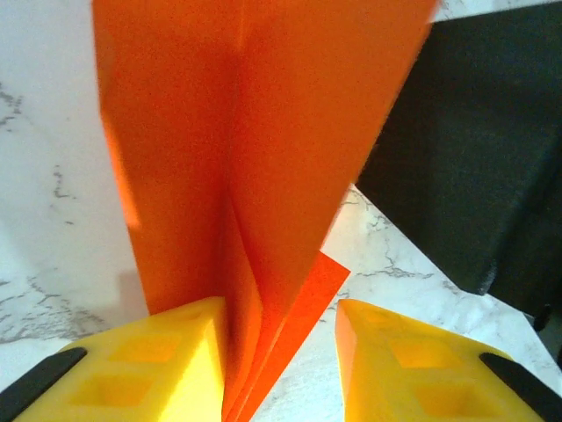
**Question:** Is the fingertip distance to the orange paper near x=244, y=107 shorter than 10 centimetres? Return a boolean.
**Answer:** true

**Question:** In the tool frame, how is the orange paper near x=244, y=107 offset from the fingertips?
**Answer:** left: 1.0 centimetres, up: 5.2 centimetres, forward: 2.1 centimetres

